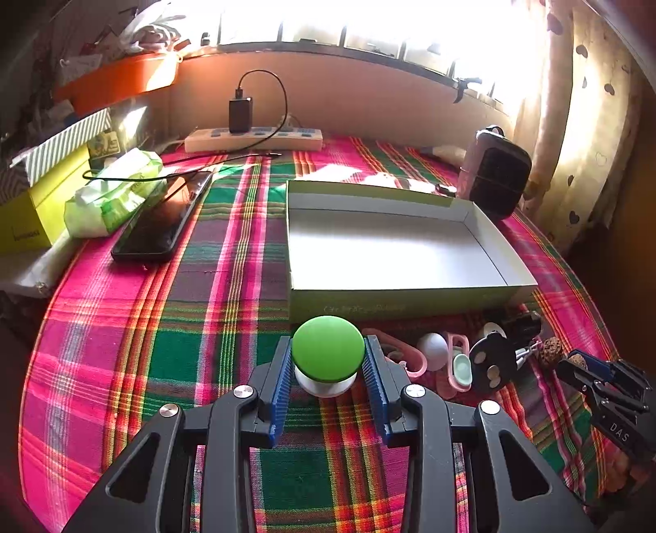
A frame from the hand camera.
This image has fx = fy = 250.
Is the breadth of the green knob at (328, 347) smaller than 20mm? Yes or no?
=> no
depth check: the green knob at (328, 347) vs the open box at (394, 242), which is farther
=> the open box
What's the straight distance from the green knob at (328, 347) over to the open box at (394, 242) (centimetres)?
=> approx. 16.9cm
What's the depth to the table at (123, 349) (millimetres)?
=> approx. 132mm
